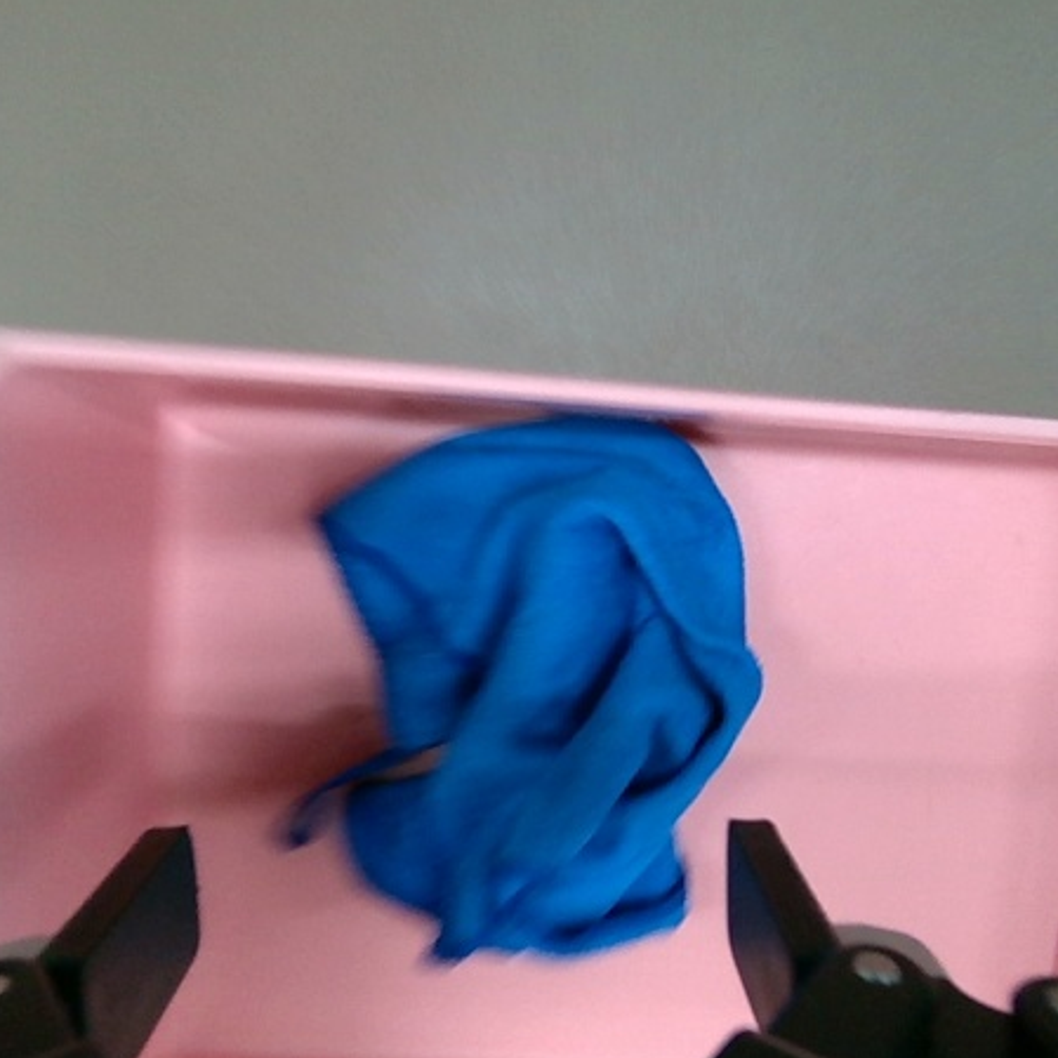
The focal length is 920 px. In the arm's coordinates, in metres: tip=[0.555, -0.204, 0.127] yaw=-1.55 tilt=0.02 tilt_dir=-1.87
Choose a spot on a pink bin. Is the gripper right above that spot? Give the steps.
Pink bin: at (1004, 745)
Spot straight below the gripper: (473, 672)
Error right in the picture ≈ 0.173 m
Error up in the picture ≈ -0.038 m
Picture right, in the arm's axes = (cos(yaw), sin(yaw)) = (cos(-1.55), sin(-1.55)) = (0.021, -1.000)
Picture up, in the arm's axes = (-sin(yaw), cos(yaw)) = (1.000, 0.021)
Move = error right * picture right + error up * picture up = 0.173 * (0.021, -1.000) + (-0.038) * (1.000, 0.021) = (-0.034, -0.174) m
Goal = tip + move = (0.555, -0.204) + (-0.034, -0.174) = (0.521, -0.378) m
Distance to move = sqrt((-0.034)^2 + (-0.174)^2) = 0.177 m
Lined up (within 0.02 m)? 0.177 >= 0.02, so no
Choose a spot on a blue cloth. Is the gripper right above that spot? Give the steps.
Blue cloth: at (545, 569)
Spot straight below the gripper: (473, 672)
Error right in the picture ≈ 0.021 m
Error up in the picture ≈ 0.033 m
Picture right, in the arm's axes = (cos(yaw), sin(yaw)) = (cos(-1.55), sin(-1.55)) = (0.021, -1.000)
Picture up, in the arm's axes = (-sin(yaw), cos(yaw)) = (1.000, 0.021)
Move = error right * picture right + error up * picture up = 0.021 * (0.021, -1.000) + 0.033 * (1.000, 0.021) = (0.033, -0.020) m
Goal = tip + move = (0.555, -0.204) + (0.033, -0.020) = (0.588, -0.224) m
Distance to move = sqrt(0.033^2 + (-0.020)^2) = 0.039 m
Lined up (within 0.02 m)? 0.039 >= 0.02, so no
